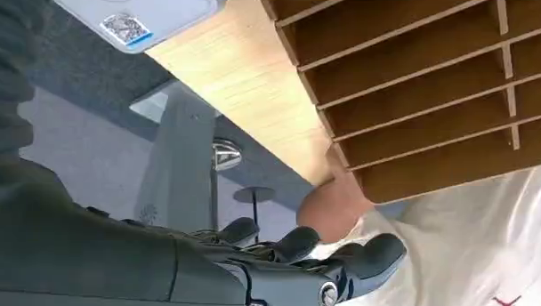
Q: Work out how far the spot at (528, 149) is from the box at (445, 55).
A: Approximately 0.086 meters
Q: Does the box at (445, 55) appear deeper in the image than the spot at (456, 268)?
A: No
Q: distance the spot at (205, 112) and the spot at (516, 274)
A: Approximately 1.277 meters
Q: Which is nearer in depth, the spot at (147, 128) or the spot at (528, 149)?
A: The spot at (528, 149)
Q: Tell me the distance from the camera to the spot at (205, 112).
A: Approximately 1.625 meters
Q: Estimate how far from the lens the spot at (516, 274) is.
A: Approximately 0.606 meters
Q: How far does the camera sit from the spot at (369, 189)?
A: Approximately 0.254 meters
